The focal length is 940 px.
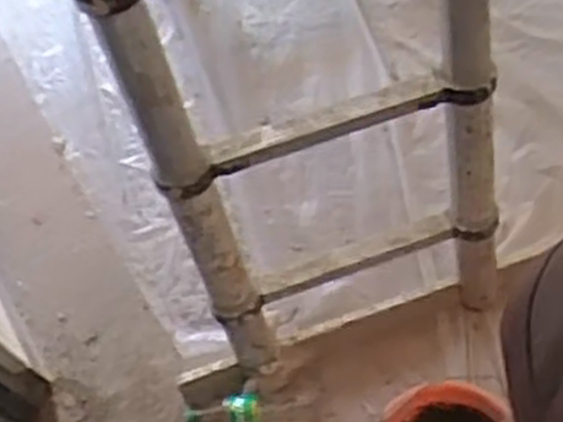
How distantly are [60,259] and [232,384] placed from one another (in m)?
0.435

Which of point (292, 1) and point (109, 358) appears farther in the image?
point (292, 1)

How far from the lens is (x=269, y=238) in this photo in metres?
1.723

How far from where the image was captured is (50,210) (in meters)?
1.797

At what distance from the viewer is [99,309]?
1.659 m

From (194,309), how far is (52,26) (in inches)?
26.56

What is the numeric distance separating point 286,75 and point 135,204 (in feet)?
1.201

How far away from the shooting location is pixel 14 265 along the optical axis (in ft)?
5.749

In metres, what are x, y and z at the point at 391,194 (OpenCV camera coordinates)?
(0.200, -0.030, 1.699)

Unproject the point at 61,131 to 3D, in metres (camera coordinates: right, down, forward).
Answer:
(-0.419, -0.151, 1.840)

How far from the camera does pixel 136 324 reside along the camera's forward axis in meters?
1.647

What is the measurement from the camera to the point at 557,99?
173.9 cm

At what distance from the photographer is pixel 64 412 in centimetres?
159.4

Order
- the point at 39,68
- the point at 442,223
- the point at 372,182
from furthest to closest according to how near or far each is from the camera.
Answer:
the point at 39,68 > the point at 372,182 > the point at 442,223

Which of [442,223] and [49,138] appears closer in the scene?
[442,223]

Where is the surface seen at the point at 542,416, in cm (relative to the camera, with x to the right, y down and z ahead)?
(11.5, 9.1, 40.9)

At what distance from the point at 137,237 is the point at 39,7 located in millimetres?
553

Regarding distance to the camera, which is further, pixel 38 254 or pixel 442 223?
pixel 38 254

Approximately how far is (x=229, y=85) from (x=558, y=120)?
2.015ft

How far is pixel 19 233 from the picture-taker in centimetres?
178.1

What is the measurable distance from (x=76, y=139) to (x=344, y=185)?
0.523 metres

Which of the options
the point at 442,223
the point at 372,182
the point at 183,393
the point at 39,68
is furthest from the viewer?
the point at 39,68

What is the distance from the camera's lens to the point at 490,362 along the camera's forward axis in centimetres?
157.0
